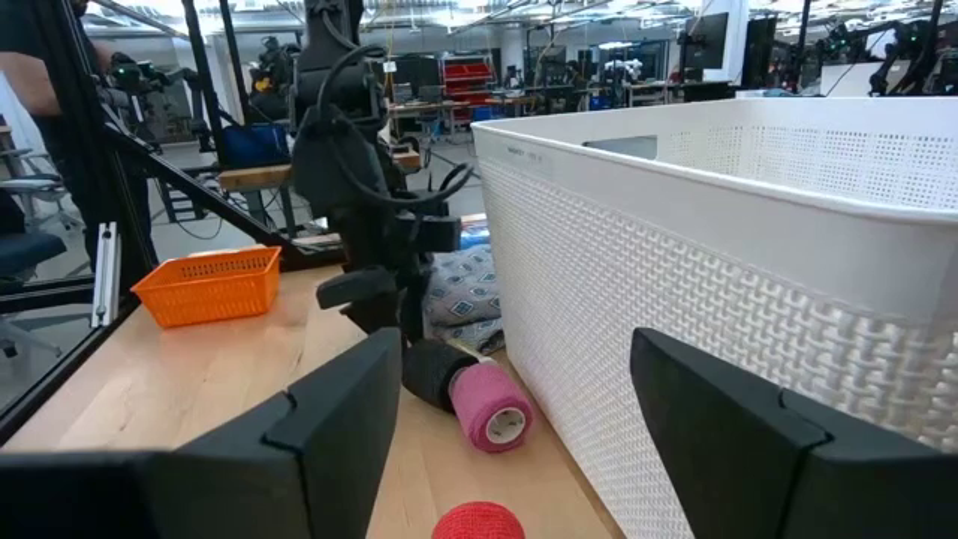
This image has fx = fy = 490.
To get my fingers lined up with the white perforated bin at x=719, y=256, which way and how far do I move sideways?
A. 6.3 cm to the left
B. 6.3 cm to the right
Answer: B
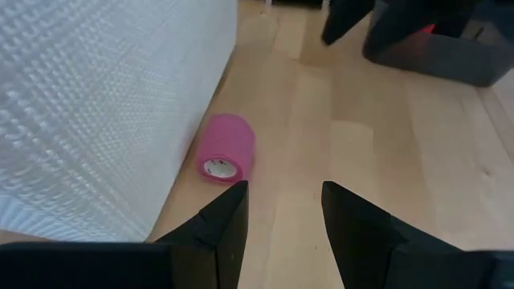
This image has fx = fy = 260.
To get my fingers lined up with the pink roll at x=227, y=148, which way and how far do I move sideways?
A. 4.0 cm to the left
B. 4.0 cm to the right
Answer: A
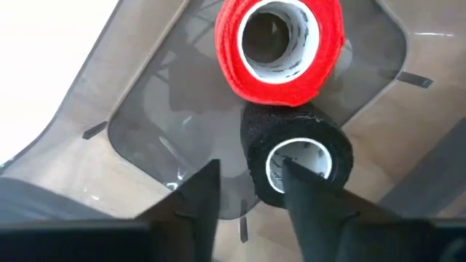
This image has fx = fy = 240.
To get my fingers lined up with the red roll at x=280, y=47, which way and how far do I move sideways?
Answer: 1.7 cm to the right
